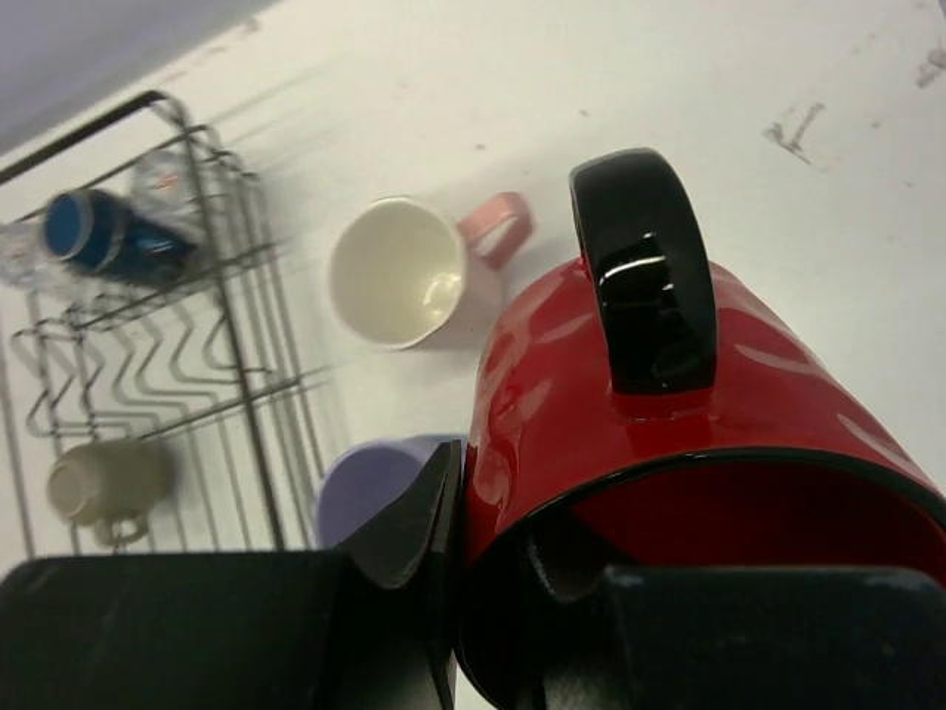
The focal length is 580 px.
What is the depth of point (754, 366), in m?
0.087
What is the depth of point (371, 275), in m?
0.328
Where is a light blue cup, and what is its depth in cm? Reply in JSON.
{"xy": [373, 472], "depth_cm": 28.4}
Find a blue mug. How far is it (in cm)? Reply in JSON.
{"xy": [93, 232], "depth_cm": 38.5}
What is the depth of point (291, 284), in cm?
45.3
